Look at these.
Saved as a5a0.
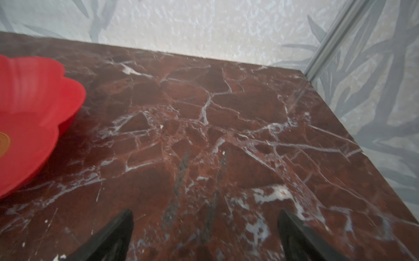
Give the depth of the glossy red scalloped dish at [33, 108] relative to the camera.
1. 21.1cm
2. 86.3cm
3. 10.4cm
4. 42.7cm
1

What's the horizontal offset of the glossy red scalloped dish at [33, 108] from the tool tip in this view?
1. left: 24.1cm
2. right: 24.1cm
1

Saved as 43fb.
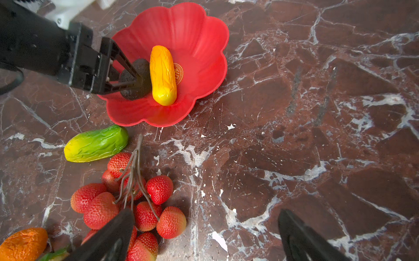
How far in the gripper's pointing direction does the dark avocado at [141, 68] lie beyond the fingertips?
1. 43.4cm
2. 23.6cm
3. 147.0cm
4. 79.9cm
2

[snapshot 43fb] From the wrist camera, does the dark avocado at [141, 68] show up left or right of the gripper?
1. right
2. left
2

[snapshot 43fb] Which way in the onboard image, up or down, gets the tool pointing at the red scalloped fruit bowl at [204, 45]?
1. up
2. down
1

